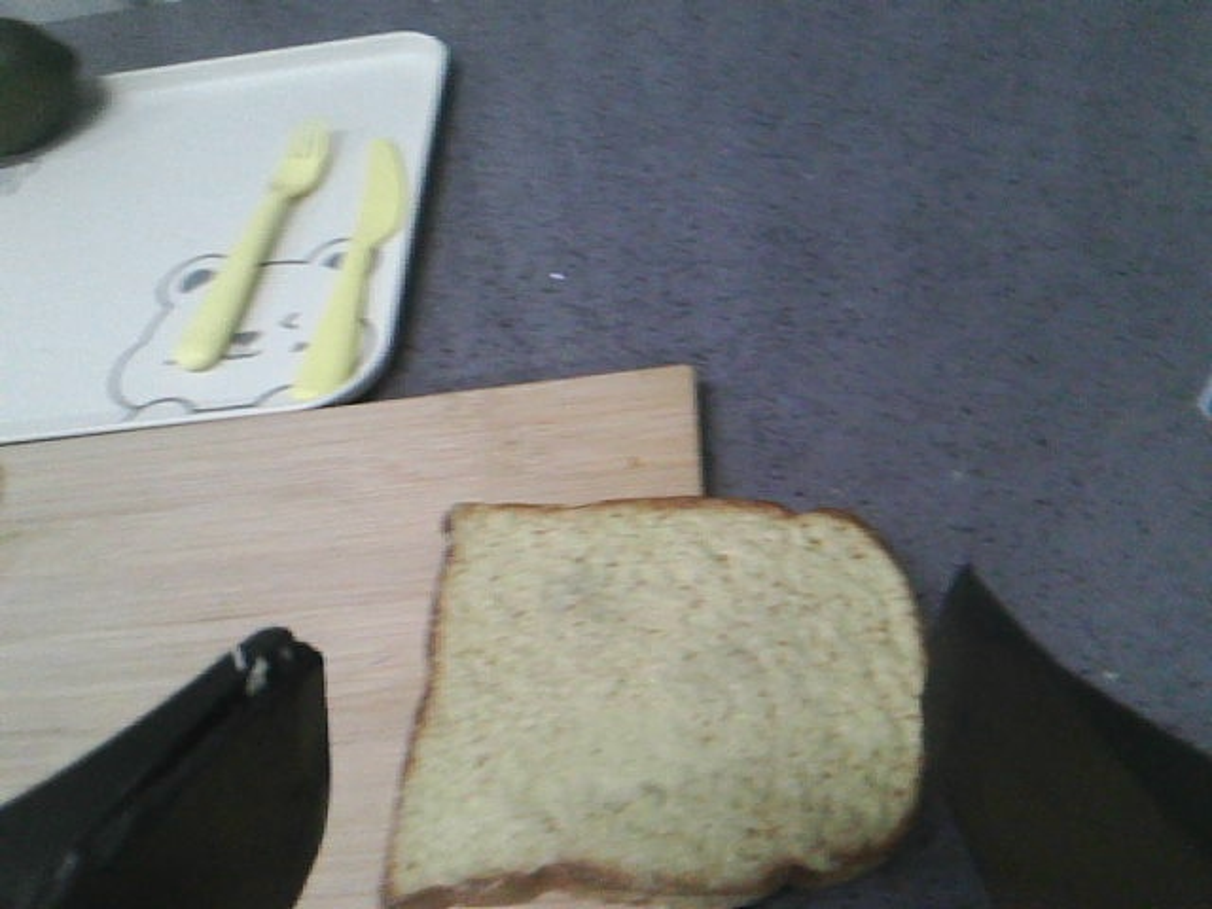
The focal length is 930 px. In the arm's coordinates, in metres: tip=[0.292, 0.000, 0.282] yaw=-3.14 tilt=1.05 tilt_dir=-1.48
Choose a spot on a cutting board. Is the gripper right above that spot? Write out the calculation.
Cutting board: at (154, 544)
Spot straight below the gripper: below the picture
Gap right in the picture ≈ -0.190 m
Gap up in the picture ≈ 0.133 m
Picture right, in the arm's axes = (cos(yaw), sin(yaw)) = (cos(-3.14), sin(-3.14)) = (-1.000, -0.002)
Picture up, in the arm's axes = (-sin(yaw), cos(yaw)) = (0.002, -1.000)
Move = gap right × picture right + gap up × picture up = -0.190 × (-1.000, -0.002) + 0.133 × (0.002, -1.000) = (0.190, -0.133) m
Target = tip + move = (0.292, 0.000) + (0.190, -0.133) = (0.482, -0.133) m
Length of the move = √(0.190² + (-0.133)²) = 0.232 m
Lined up (within 0.02 m)? 0.232 ≥ 0.02, so no
